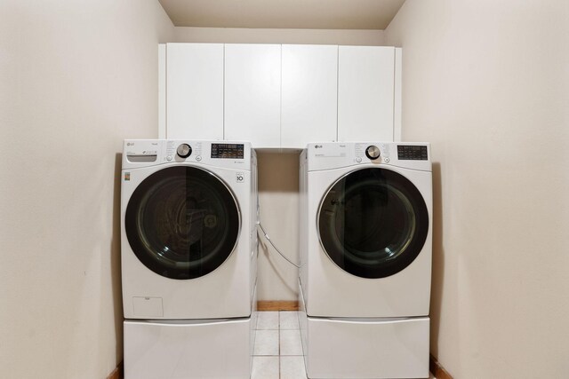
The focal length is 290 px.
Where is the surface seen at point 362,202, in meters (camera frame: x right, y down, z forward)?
(0.41, 0.07, 1.50)

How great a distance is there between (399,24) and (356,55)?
1.37 feet

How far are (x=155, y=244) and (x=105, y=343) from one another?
1.72 ft

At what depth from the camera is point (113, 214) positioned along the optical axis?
146 centimetres

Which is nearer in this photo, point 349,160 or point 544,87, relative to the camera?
point 544,87

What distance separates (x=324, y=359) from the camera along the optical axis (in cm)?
149

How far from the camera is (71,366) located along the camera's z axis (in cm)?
117

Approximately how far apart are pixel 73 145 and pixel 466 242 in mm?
1776

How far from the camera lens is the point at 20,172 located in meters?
0.95

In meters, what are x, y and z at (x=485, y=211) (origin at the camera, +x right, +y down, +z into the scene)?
(0.86, 0.09, 1.22)

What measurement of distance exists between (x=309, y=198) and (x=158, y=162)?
786 millimetres

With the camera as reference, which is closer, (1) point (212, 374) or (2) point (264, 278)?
(1) point (212, 374)

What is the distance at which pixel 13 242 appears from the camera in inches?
36.6

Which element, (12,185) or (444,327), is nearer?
(12,185)

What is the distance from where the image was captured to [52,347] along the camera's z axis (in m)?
1.08

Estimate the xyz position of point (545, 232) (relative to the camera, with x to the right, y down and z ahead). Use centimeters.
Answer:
(88, 15, 97)

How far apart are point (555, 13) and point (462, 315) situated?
49.1 inches

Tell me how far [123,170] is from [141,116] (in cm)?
50

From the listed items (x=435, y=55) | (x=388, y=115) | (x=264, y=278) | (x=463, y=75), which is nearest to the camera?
(x=463, y=75)

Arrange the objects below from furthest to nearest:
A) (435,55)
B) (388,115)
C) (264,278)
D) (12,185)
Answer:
1. (264,278)
2. (388,115)
3. (435,55)
4. (12,185)

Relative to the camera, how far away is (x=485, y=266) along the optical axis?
4.00 feet

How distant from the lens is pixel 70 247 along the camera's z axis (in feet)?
3.83

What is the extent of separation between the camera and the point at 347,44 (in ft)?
7.86
